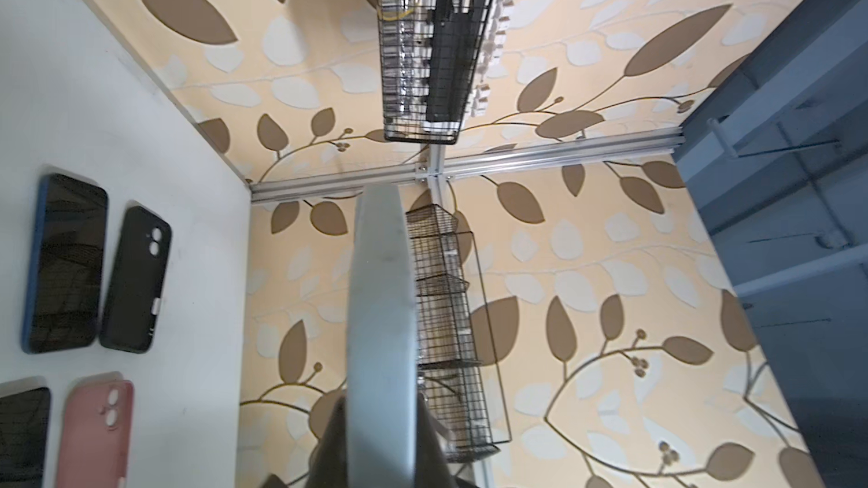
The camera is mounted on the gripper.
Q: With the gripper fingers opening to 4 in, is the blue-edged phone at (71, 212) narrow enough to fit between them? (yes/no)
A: Yes
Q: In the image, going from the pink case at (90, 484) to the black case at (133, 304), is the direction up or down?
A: Up
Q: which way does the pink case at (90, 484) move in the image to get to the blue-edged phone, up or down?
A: Up
